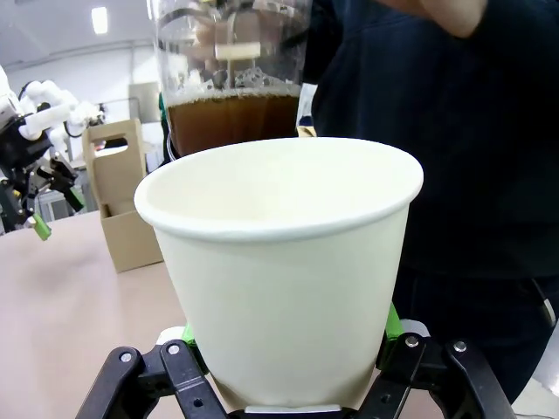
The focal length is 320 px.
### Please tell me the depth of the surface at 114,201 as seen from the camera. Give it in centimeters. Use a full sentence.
The surface at 114,201 lies at roughly 51.3 centimeters from the camera.

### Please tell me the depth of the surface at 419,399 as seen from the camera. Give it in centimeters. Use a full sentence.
The surface at 419,399 lies at roughly 21.7 centimeters from the camera.

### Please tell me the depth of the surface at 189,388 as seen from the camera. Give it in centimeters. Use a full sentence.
The surface at 189,388 lies at roughly 7.9 centimeters from the camera.

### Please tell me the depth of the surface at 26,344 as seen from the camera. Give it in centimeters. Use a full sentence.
The surface at 26,344 lies at roughly 27.4 centimeters from the camera.

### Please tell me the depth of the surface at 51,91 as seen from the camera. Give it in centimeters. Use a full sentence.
The surface at 51,91 lies at roughly 159.0 centimeters from the camera.

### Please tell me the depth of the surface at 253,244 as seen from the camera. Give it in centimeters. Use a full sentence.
The surface at 253,244 lies at roughly 6.0 centimeters from the camera.

